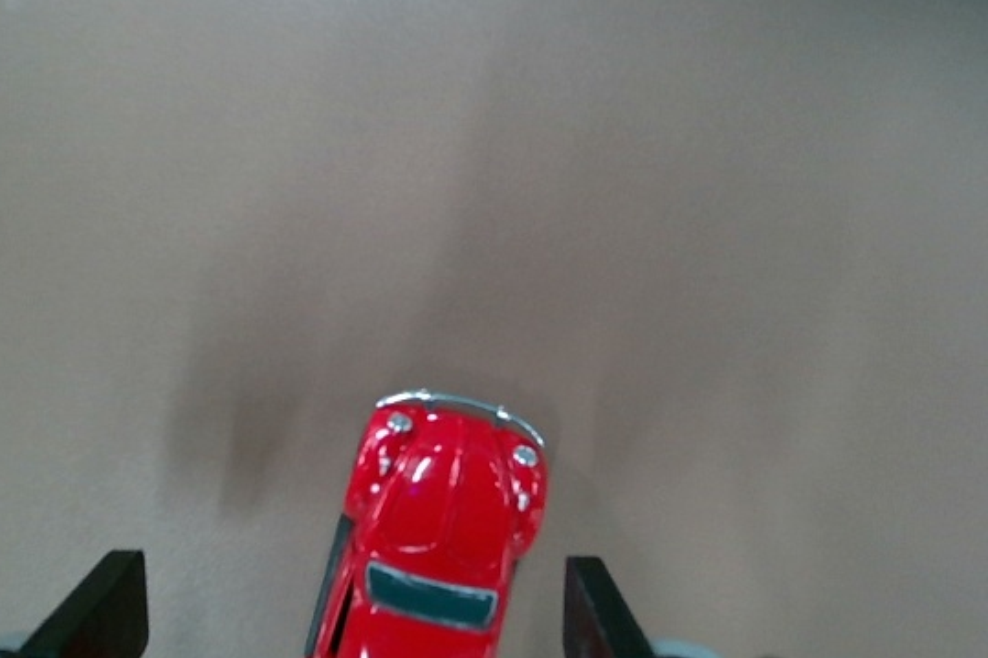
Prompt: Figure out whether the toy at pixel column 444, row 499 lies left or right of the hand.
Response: Right.

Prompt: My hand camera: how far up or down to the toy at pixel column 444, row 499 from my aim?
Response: Up: 2.0 cm.

